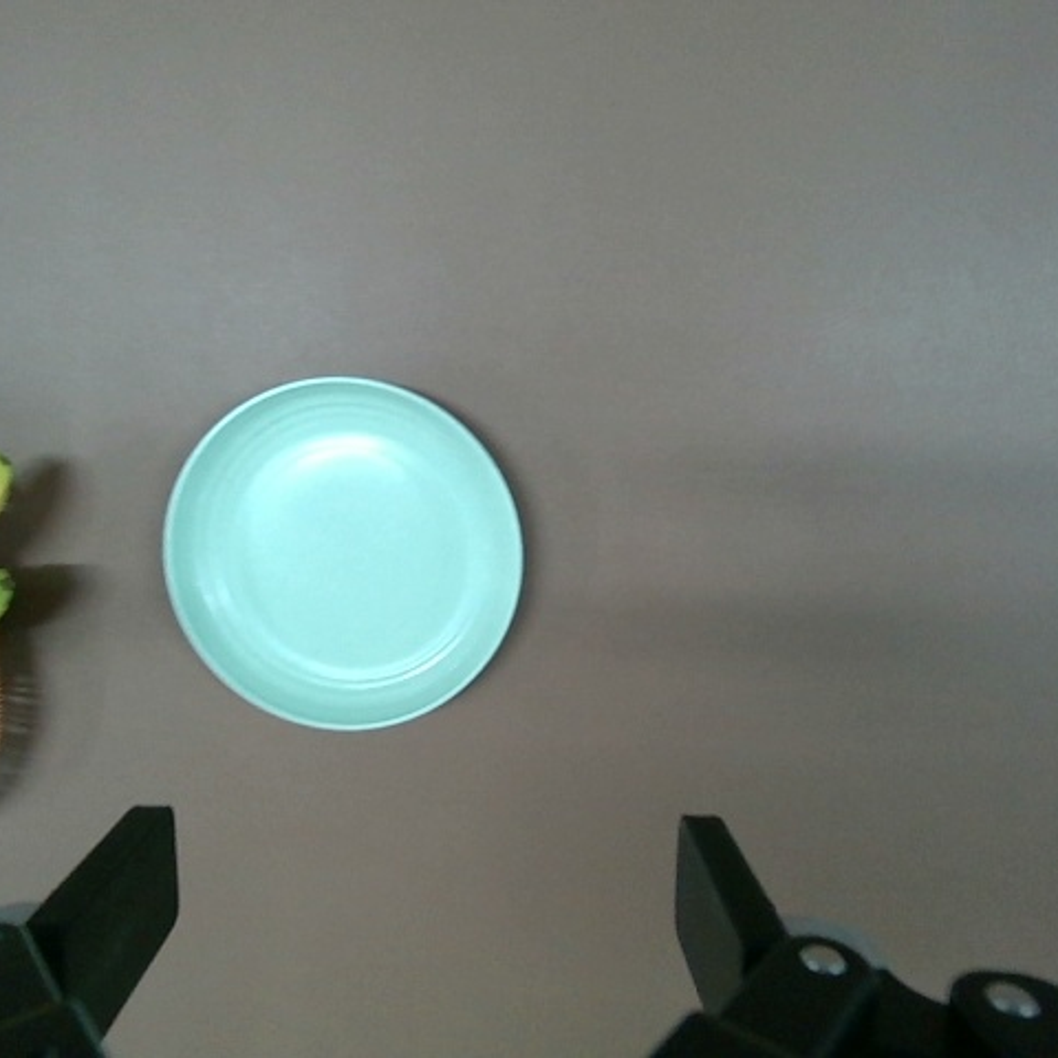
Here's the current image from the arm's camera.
**will need to grip the mint-green plate at <344, 541>, how wide is it
In cm, please. Round it. Leave out the unit.**
20

**Tell me the distance between the camera and the mint-green plate at <344, 541>. In cm, please. Round it. Leave out the unit.**
49

